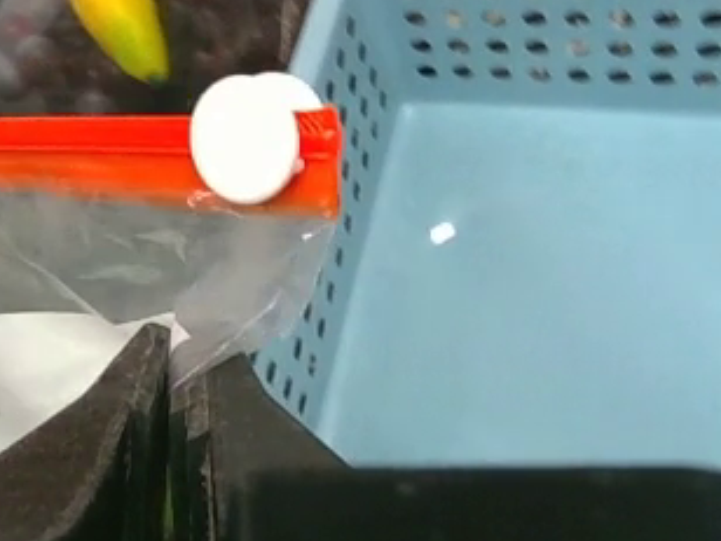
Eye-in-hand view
depth from camera for point 270,45
(in meters)
Answer:
0.365 m.
How far off is point 83,55 from whoever took this picture? (in meters)
Answer:
0.391 m.
What distance separates point 17,94 from the camera? (in meters)
Answer:
0.405 m.
